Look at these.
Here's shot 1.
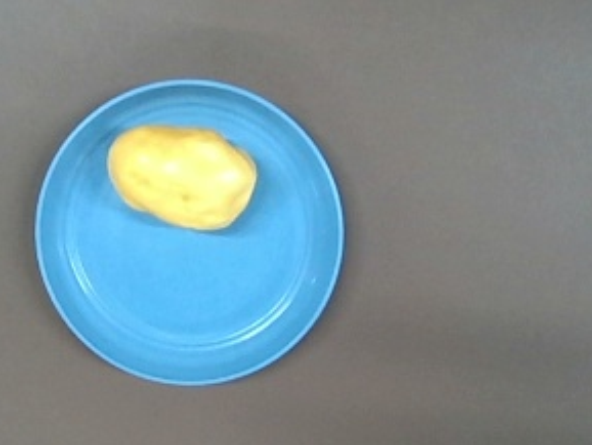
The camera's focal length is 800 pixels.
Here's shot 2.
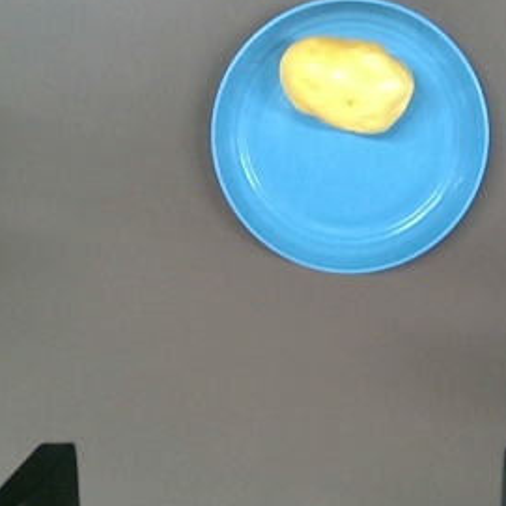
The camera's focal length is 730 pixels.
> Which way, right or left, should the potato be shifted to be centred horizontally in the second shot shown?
left
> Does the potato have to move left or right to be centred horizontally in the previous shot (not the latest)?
right
